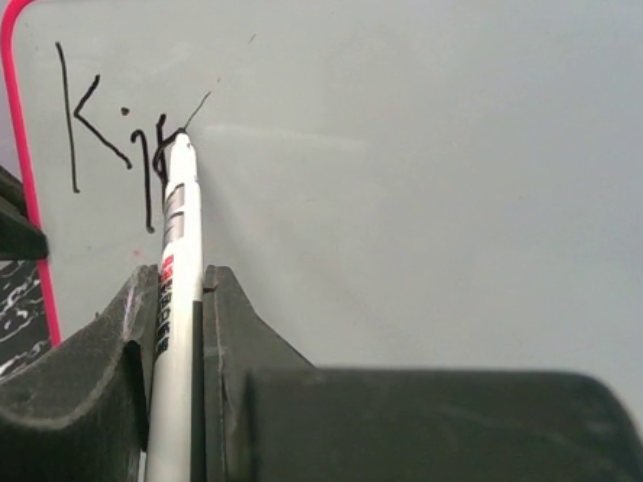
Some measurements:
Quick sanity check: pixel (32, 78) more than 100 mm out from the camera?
yes
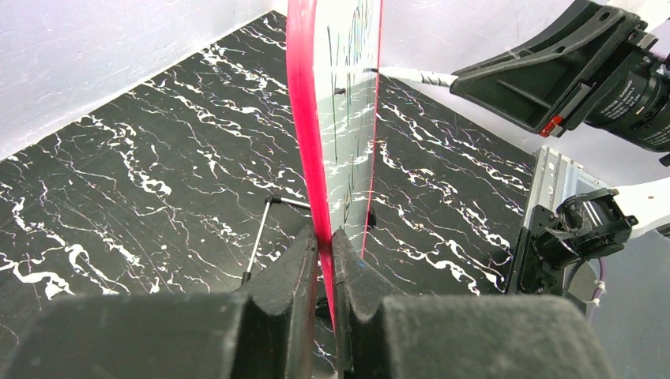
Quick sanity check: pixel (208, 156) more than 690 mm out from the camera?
no
